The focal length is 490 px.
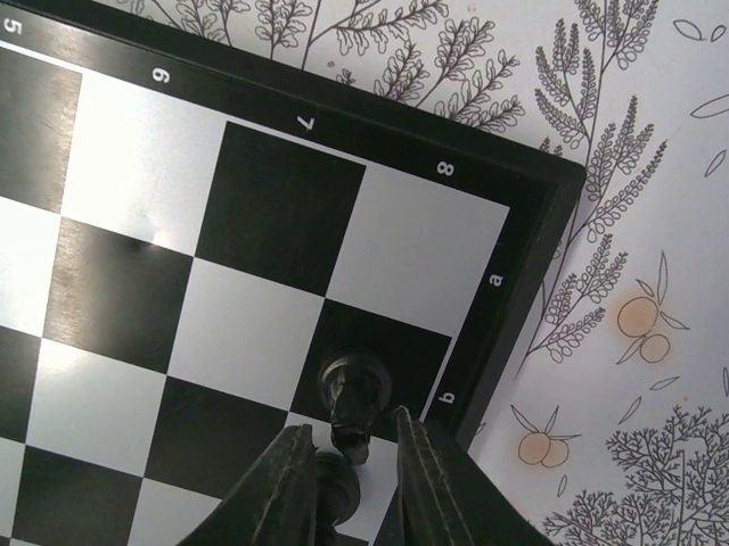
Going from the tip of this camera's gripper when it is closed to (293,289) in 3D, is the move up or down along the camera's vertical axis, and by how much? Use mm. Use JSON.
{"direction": "up", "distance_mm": 31}

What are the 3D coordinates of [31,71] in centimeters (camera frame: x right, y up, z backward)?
(-7.1, 4.3, -10.2)

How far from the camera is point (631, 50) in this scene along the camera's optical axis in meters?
0.115

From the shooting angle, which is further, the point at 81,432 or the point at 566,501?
the point at 566,501

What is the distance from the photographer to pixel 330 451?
12.5 centimetres

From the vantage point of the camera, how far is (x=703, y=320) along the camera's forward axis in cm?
13.2

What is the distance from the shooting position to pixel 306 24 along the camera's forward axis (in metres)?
0.114

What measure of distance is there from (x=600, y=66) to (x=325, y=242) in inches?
3.04

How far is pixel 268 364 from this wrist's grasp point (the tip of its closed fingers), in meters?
0.036

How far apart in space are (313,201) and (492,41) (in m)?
0.056

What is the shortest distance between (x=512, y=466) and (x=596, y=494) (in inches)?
1.09

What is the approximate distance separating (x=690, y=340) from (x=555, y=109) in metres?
0.073

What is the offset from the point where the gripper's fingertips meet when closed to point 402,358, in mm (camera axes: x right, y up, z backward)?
(9, 14, -23)

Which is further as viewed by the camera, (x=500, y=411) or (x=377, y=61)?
(x=500, y=411)

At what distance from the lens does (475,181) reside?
0.350ft

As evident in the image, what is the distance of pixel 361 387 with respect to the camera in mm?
112

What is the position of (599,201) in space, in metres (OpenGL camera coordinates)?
(0.059, 0.018, -0.124)

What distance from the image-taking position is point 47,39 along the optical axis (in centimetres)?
10.0

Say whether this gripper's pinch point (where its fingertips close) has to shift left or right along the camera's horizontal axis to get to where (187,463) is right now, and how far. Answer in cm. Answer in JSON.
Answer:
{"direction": "left", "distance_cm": 4.7}

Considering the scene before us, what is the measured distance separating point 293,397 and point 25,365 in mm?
67

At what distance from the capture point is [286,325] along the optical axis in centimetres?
11.6

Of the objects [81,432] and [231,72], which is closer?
[231,72]

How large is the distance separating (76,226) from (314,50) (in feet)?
0.225

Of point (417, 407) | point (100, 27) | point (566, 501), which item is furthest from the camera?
point (566, 501)

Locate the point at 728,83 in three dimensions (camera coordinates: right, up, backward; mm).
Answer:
(86, 45, -116)

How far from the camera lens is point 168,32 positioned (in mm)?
101

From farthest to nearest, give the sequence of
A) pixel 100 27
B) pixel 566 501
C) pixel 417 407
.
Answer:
1. pixel 566 501
2. pixel 417 407
3. pixel 100 27
